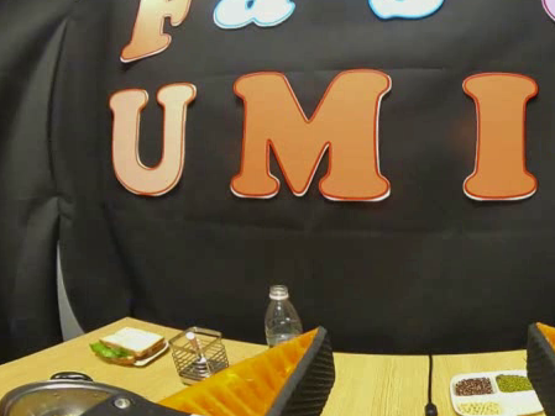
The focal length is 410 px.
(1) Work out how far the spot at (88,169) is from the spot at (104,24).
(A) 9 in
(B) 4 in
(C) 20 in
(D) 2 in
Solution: (C) 20 in
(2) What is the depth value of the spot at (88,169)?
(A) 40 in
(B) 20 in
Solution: (A) 40 in
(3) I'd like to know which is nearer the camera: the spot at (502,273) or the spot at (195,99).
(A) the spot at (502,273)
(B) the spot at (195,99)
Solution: (A) the spot at (502,273)
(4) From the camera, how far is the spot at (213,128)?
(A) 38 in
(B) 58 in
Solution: (A) 38 in
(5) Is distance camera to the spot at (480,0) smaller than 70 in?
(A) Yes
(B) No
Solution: (A) Yes
